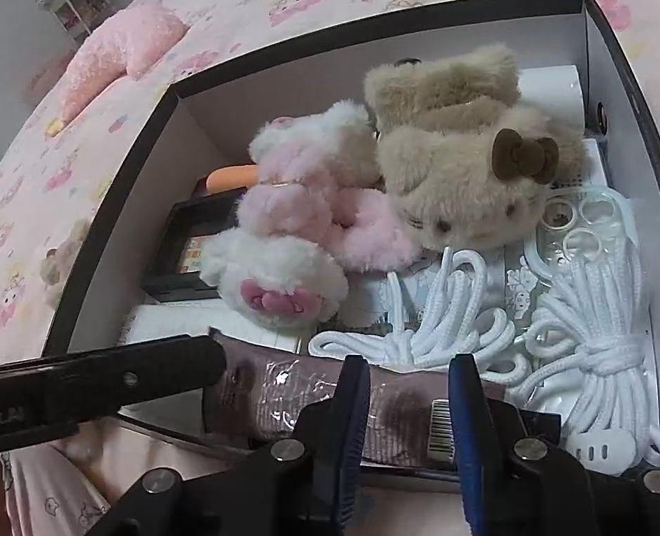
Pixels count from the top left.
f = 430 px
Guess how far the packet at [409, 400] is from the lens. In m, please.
0.138 m
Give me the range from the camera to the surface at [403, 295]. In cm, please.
19.3 cm
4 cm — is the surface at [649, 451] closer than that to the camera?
No
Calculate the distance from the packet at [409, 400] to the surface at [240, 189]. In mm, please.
182 mm
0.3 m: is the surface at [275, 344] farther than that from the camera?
No
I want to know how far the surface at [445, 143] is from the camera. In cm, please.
16.0 cm
